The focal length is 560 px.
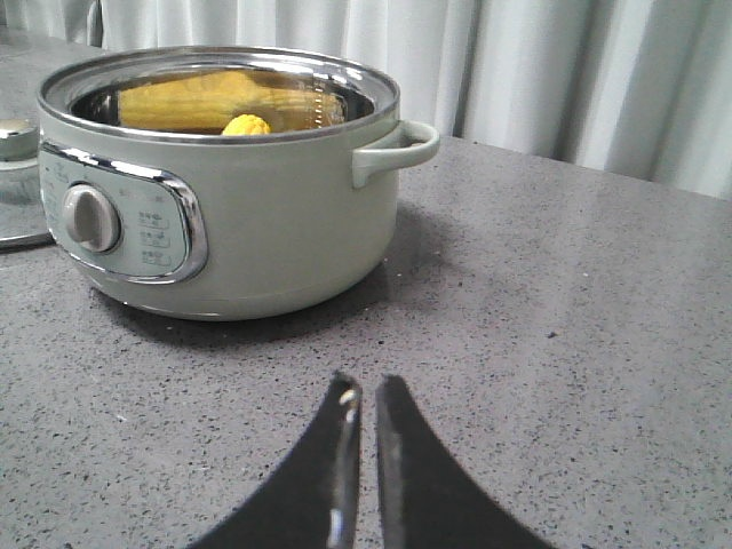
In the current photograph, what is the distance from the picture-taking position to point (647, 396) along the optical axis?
1.115 feet

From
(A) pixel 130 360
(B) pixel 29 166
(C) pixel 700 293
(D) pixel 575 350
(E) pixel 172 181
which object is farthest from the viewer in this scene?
(B) pixel 29 166

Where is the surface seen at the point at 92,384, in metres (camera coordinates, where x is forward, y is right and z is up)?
(0.321, -0.158, -0.070)

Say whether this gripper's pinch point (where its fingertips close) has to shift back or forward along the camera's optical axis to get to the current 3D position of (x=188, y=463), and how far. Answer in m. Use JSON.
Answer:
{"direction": "forward", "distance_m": 0.162}

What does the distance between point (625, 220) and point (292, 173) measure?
38.1cm

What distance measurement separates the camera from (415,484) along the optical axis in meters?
0.076

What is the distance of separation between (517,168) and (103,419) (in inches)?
20.34

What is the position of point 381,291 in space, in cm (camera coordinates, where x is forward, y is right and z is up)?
(42.1, 0.8, -2.2)

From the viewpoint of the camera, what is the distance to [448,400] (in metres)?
0.327

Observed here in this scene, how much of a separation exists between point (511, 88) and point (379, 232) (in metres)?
0.362

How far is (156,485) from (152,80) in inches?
12.08

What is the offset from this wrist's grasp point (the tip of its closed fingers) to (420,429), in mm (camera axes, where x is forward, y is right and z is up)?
(-26, 7, 5)

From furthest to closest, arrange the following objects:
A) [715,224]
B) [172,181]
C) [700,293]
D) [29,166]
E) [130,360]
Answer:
[715,224] > [29,166] > [700,293] > [130,360] > [172,181]

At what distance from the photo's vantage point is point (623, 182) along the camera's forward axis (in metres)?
0.641

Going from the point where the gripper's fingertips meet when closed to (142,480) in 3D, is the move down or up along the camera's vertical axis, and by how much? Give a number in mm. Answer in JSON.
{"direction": "down", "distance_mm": 72}

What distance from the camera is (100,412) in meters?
0.304

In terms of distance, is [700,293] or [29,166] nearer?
[700,293]

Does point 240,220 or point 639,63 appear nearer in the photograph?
point 240,220

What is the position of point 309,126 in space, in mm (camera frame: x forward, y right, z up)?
(464, -51, 113)

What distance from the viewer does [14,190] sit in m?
0.492

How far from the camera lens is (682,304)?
1.403 ft

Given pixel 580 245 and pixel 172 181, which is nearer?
pixel 172 181

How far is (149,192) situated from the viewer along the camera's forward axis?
304 mm

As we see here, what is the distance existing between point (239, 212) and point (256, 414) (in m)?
0.112

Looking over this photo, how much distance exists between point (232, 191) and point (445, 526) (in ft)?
0.866

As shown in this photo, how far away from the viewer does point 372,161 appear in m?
0.330

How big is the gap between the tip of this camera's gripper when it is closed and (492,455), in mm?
201
